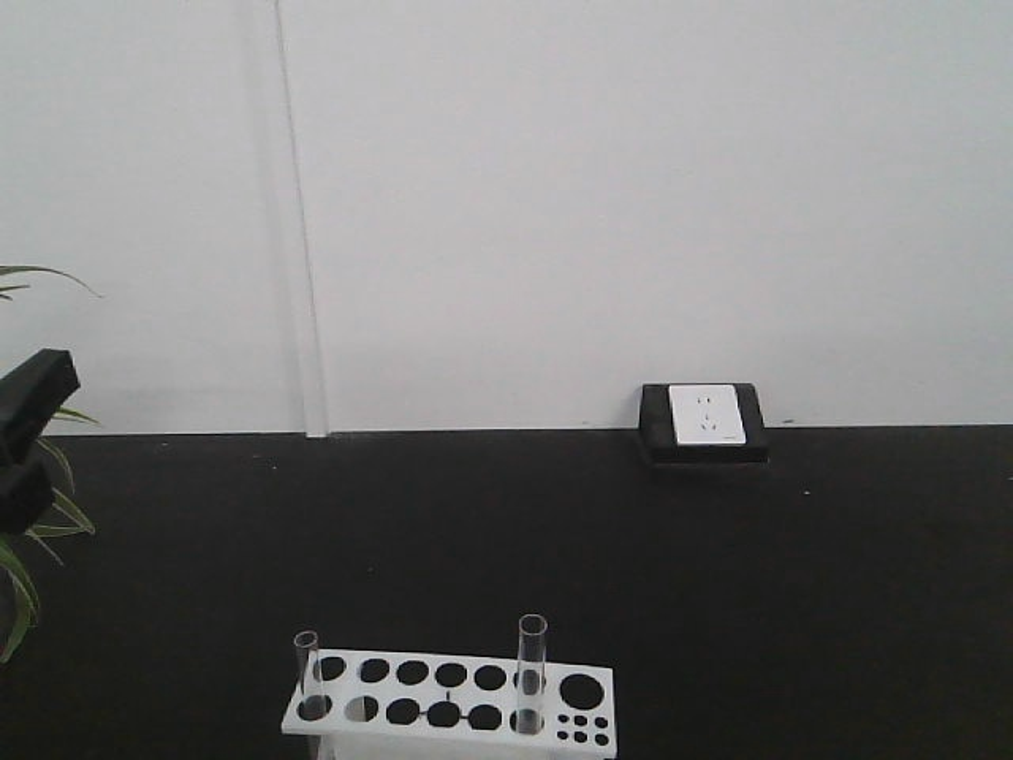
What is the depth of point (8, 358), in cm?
100.2
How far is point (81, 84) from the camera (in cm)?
86.2
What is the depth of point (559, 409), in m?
1.044
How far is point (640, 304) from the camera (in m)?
0.983
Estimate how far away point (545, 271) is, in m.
0.966
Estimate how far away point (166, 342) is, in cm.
101.1
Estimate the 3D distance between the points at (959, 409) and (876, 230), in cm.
29.3
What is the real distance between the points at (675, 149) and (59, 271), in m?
0.756
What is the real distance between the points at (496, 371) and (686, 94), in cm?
40.5
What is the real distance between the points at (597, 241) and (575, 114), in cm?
15.1
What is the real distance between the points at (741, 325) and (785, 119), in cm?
25.3
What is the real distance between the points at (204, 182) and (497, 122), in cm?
35.3
